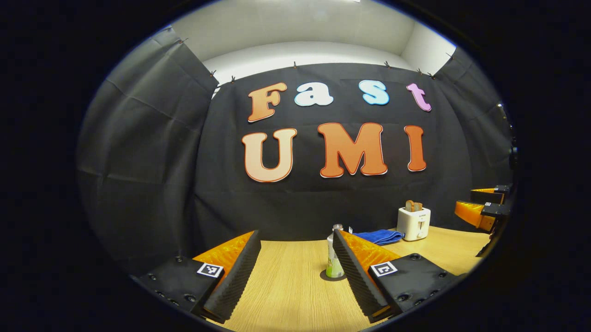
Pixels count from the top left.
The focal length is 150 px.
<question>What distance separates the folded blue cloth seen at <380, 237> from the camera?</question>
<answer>553 millimeters</answer>
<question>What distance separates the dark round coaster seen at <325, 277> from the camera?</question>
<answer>350 millimeters</answer>
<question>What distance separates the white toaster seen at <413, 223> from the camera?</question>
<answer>460 millimeters</answer>
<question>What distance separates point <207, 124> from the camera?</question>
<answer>888 millimeters</answer>
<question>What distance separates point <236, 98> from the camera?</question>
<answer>992 millimeters</answer>
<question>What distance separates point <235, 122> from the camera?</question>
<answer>907 millimeters</answer>
